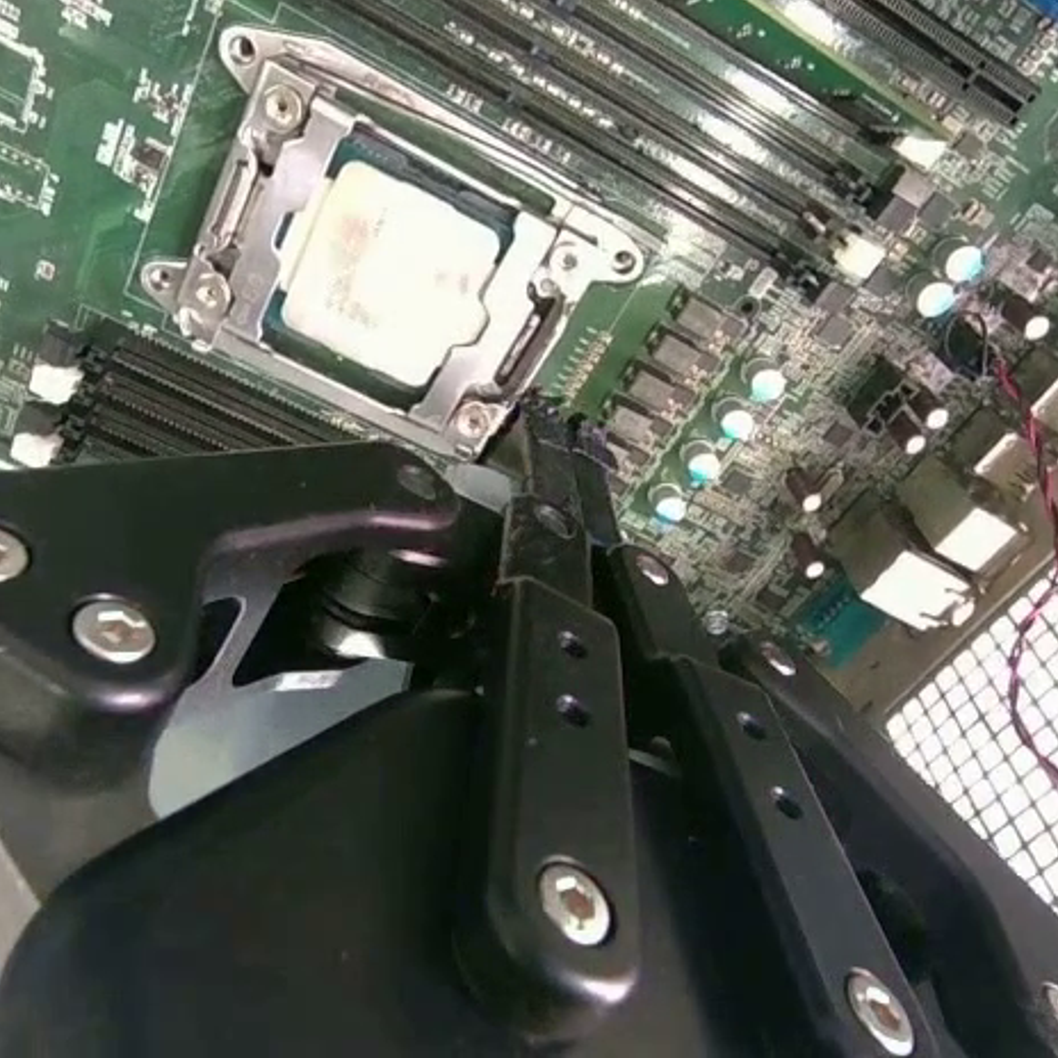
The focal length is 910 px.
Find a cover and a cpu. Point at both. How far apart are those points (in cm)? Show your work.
Cover: pixel (265, 112), depth ≈ 18.8 cm
Cpu: pixel (386, 263), depth ≈ 20.3 cm
Offset in the image plane ≈ 3.7 cm
Depth offset = 20.3 - 18.8 = 1.5 cm
Total distance = sqrt(offset in the image plane^2 + depth offset^2) = sqrt(3.7^2 + 1.5^2) = 4.0 cm
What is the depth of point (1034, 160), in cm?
19.5
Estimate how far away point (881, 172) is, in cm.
19.4
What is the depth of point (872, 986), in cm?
6.6
